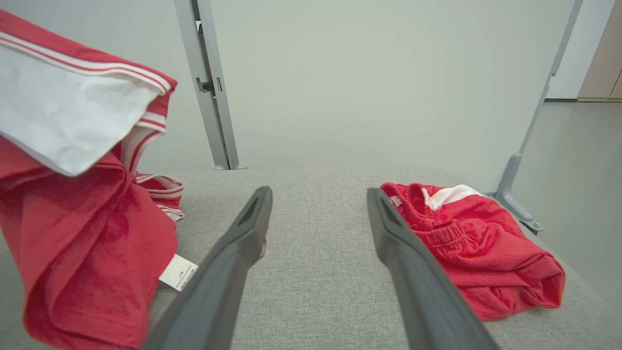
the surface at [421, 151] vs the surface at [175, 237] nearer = The surface at [175, 237].
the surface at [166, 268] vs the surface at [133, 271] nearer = The surface at [133, 271].
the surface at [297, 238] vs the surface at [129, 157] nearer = The surface at [129, 157].
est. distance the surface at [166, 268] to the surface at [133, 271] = 3.7cm.
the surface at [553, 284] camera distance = 19.7cm.
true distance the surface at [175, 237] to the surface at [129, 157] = 9.7cm.
